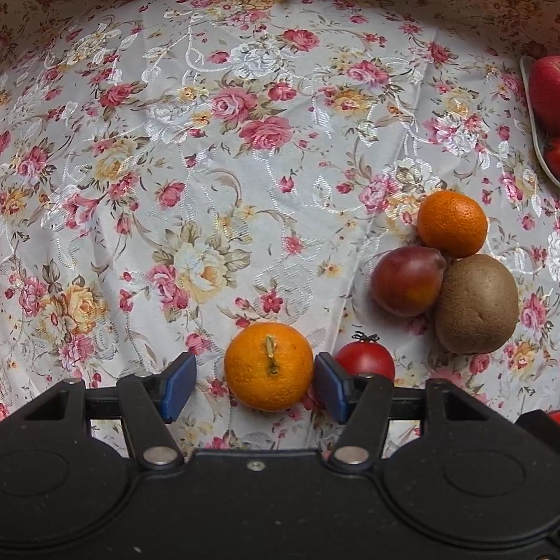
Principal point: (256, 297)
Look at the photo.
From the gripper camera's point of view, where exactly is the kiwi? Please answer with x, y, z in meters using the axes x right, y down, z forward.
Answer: (0.103, 0.010, 0.127)
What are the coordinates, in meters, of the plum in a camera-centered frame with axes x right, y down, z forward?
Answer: (0.070, 0.002, 0.140)
